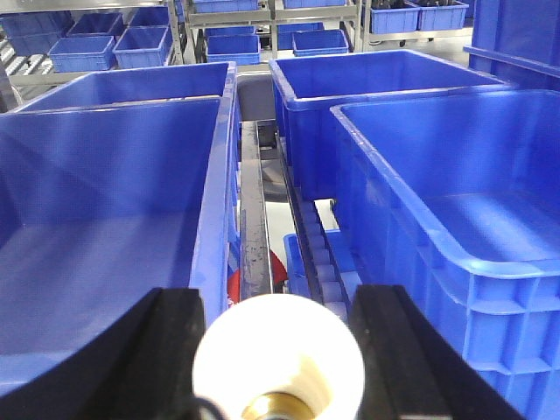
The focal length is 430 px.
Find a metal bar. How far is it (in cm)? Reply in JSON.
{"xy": [255, 251], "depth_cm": 57.0}
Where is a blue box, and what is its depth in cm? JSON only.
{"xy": [310, 83], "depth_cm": 101.1}
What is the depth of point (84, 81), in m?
0.92
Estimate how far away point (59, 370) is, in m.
0.08
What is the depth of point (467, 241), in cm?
57.5
